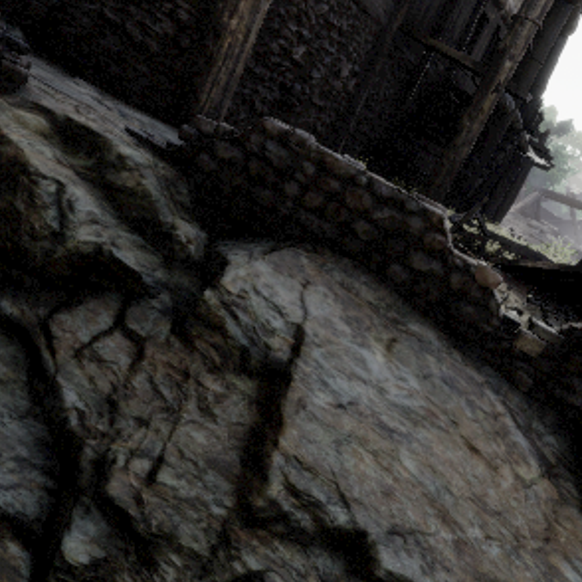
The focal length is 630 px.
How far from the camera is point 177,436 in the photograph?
426 cm

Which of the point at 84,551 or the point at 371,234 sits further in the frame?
the point at 371,234

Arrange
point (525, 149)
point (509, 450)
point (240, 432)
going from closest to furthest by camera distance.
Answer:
point (240, 432) → point (509, 450) → point (525, 149)

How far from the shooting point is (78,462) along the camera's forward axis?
420cm

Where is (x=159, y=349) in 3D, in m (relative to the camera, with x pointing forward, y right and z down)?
(4.89, -1.05, 0.47)

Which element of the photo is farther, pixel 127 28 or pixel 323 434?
pixel 127 28

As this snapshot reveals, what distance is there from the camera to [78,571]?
3835mm

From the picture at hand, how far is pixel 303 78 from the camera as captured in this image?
10.3m

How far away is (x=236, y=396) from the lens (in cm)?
463

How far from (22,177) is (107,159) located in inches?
31.1

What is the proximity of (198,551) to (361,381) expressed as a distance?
5.68ft

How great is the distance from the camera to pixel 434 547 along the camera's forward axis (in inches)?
157

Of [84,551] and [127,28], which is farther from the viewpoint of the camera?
[127,28]

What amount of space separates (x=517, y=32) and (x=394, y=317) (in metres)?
8.09

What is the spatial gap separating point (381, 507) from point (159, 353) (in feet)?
6.70

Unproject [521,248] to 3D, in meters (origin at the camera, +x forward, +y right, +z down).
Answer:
(10.38, 3.49, -0.56)

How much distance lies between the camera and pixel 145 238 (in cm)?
552

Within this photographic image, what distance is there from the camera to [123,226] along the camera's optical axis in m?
5.42

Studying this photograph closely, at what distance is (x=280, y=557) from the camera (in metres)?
3.85

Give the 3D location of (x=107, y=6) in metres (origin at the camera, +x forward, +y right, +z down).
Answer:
(8.37, -2.32, -3.45)

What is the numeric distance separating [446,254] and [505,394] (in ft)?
4.06

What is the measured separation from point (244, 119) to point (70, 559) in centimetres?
688

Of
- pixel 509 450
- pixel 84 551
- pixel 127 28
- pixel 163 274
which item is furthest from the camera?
pixel 127 28
